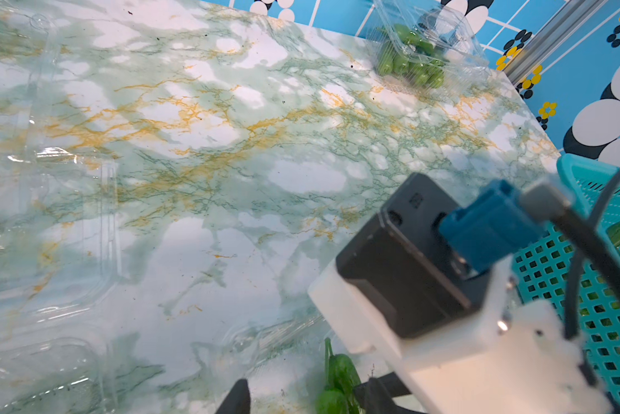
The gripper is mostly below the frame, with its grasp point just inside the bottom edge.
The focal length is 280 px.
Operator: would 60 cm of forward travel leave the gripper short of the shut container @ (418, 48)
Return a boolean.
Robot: false
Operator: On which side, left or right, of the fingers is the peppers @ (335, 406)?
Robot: right
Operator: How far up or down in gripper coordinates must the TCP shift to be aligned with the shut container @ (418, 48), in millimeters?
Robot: 128 mm up
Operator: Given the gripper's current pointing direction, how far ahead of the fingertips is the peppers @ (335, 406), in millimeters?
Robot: 52 mm
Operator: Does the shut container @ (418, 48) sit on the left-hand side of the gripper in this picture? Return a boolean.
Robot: false
